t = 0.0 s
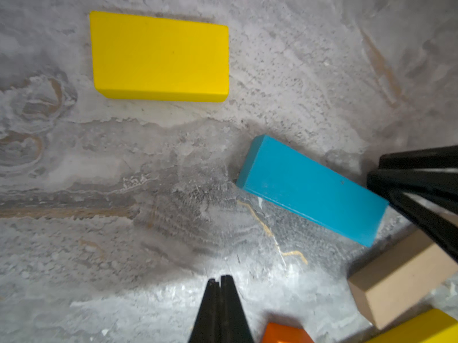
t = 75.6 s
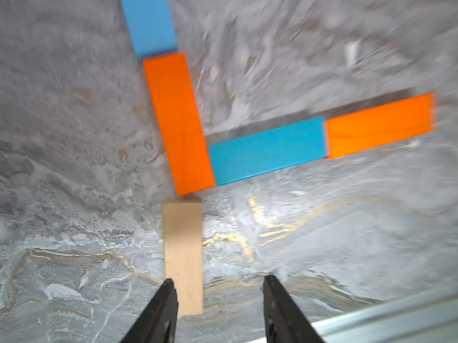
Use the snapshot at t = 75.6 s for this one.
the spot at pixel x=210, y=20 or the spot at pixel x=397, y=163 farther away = the spot at pixel x=397, y=163
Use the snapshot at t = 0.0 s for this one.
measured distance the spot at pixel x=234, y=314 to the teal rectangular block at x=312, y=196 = 0.07 metres
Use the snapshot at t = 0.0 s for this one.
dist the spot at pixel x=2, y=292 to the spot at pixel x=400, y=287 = 0.23 metres
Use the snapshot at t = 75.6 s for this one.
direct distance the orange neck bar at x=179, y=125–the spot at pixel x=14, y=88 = 0.11 metres
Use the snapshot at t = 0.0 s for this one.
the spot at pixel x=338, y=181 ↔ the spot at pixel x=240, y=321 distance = 0.08 metres
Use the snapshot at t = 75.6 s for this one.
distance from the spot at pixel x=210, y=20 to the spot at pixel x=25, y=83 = 0.13 metres
